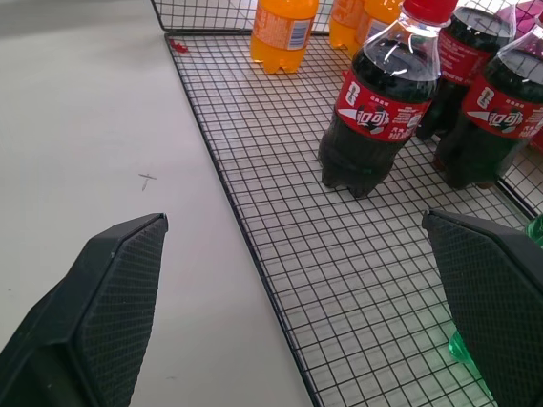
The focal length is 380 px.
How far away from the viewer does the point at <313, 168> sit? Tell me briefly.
Its depth is about 33.3 cm.

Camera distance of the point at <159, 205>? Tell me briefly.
About 27.0 cm.

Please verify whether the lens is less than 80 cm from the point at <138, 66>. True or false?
True

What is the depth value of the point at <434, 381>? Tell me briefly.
It's roughly 22.8 cm from the lens.

